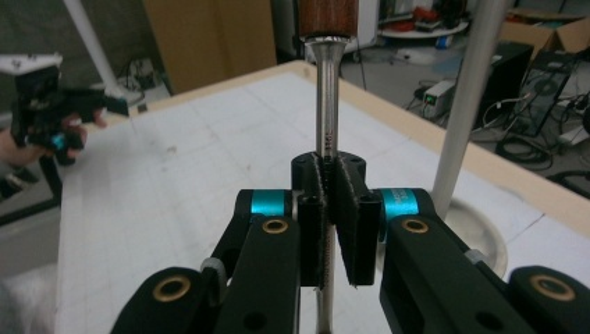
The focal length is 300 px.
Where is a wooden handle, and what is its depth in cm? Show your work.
Position in the image: (326, 16)
Endpoints: (299, 19), (356, 19)
Size in the image = 356 - 299 = 57 px
Real size: about 1.8 cm
Distance from the camera = focal length * real size / size in the image = 300 * 1.8 / 57 = 9.5 cm
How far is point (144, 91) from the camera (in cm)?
203.6
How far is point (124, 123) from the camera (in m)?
0.619
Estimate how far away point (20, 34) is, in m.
2.148
